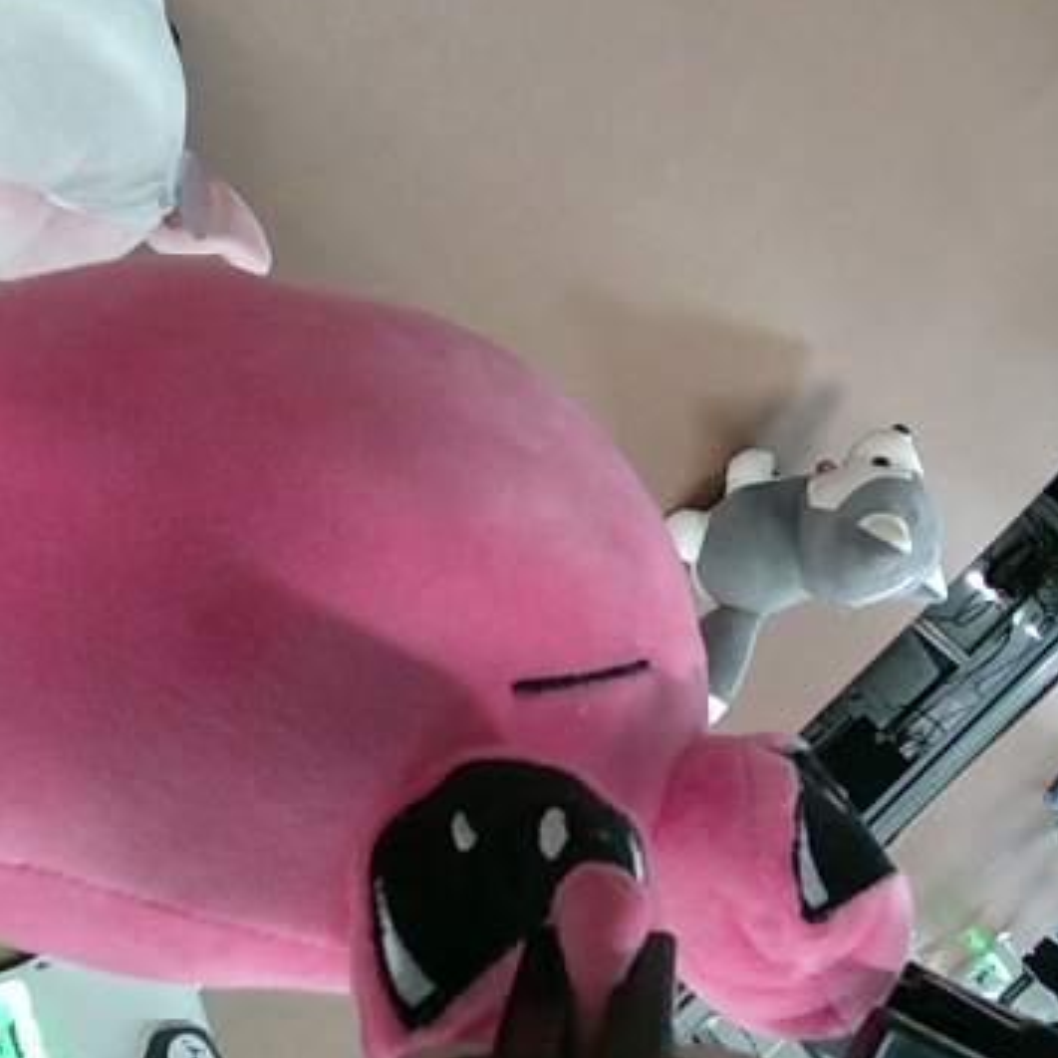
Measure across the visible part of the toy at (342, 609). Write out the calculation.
Physical span ~ 11.7 cm
Opposite edges: (211, 982), (443, 325)
Span in pixels = sqrt((443 - 211)**2 + (982 - 325)**2) = 697 px
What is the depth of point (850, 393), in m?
0.939
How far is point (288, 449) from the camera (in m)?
0.178
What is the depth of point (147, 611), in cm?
16.9
